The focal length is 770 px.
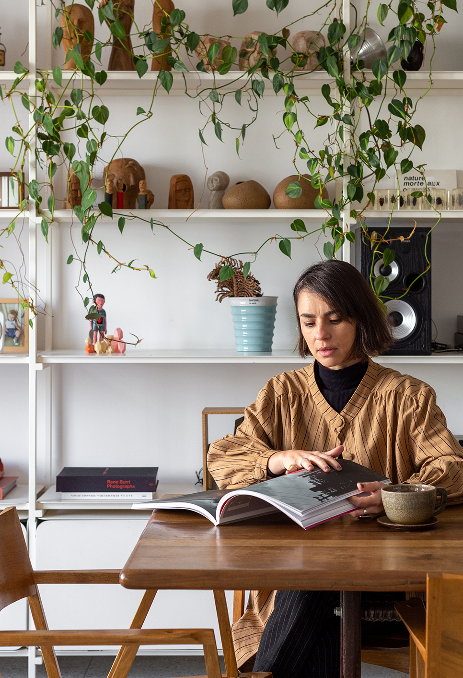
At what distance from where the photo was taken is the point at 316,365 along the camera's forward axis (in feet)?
6.76

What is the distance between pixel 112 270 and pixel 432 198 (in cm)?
118

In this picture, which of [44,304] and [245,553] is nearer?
[245,553]

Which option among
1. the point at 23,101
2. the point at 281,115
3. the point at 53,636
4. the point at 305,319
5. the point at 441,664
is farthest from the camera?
the point at 281,115

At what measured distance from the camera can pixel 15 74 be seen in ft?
8.41

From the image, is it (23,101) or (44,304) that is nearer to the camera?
(23,101)

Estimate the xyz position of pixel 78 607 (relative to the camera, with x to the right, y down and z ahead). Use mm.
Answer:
(-510, 893, 2618)

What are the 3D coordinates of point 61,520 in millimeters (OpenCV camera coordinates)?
(-574, 609, 2623)

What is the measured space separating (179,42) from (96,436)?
4.87ft

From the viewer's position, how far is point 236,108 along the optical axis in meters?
2.88

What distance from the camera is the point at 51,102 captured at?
2.49 metres

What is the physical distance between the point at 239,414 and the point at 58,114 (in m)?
1.30

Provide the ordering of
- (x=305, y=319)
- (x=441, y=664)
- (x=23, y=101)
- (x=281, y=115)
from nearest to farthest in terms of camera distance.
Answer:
(x=441, y=664) → (x=305, y=319) → (x=23, y=101) → (x=281, y=115)

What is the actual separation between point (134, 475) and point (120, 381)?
0.43 m

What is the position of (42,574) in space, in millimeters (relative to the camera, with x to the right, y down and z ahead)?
(-391, 485, 1616)

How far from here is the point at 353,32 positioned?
2630 mm

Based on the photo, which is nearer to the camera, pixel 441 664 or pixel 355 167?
pixel 441 664

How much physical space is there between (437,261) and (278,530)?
1.76 meters

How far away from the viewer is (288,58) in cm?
260

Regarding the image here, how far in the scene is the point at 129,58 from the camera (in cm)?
271

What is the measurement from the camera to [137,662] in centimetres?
281

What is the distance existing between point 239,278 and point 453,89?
1070mm

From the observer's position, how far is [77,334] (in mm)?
2969
